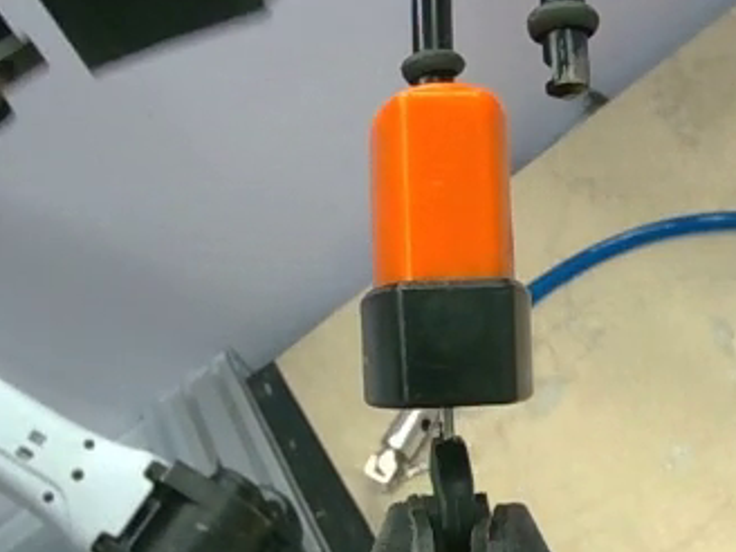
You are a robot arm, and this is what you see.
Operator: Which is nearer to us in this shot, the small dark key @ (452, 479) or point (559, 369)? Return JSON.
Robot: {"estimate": "small dark key @ (452, 479)"}
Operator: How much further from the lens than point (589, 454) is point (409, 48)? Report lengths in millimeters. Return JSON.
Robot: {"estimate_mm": 200}
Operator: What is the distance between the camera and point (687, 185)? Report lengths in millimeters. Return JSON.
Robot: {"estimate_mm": 721}
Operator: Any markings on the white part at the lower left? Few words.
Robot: Several small dark holes
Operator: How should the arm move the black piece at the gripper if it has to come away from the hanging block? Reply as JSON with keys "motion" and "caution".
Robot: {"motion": "keep a firm grip and pull straight back along the metal shaft, away from the block", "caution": "avoid sideways force so the thin shaft doesn't bend or jam"}
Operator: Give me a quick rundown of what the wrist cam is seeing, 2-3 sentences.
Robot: An orange block with a black lower section hangs in the middle of the view, with a thin metal shaft going into its underside from a black piece at the gripper. Behind it are a tan, blotchy surface with a blue hose and a plain grey area. A white bracket with holes and some black hardware sit at the lower left.
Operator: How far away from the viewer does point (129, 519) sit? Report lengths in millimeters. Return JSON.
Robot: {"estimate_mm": 536}
